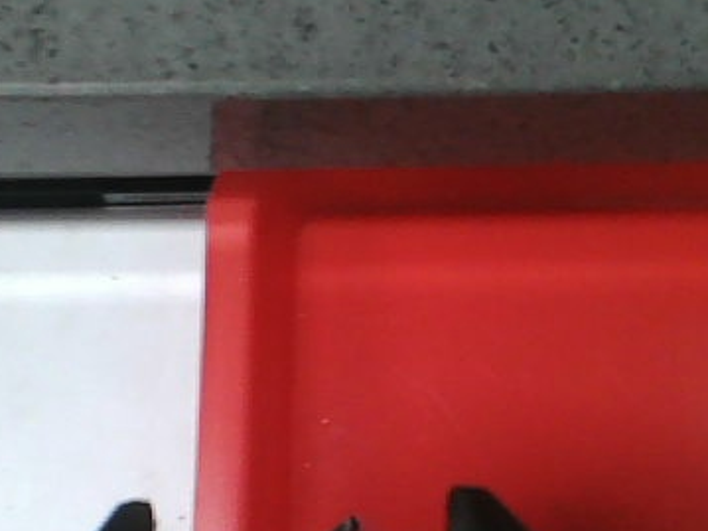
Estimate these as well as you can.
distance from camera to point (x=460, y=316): 0.29 metres
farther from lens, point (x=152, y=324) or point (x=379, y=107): point (x=152, y=324)
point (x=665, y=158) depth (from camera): 0.24 metres
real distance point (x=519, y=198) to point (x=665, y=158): 0.05 metres
